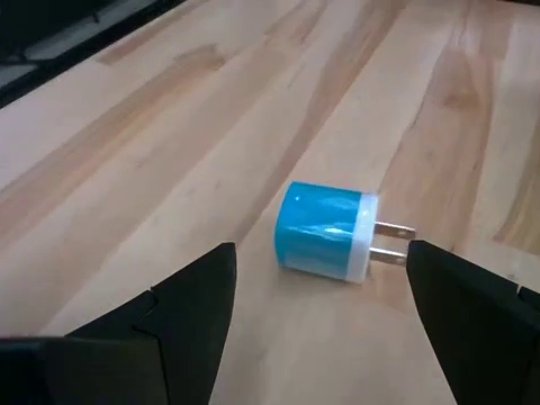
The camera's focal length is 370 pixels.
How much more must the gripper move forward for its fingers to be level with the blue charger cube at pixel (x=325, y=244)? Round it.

About 0.02 m

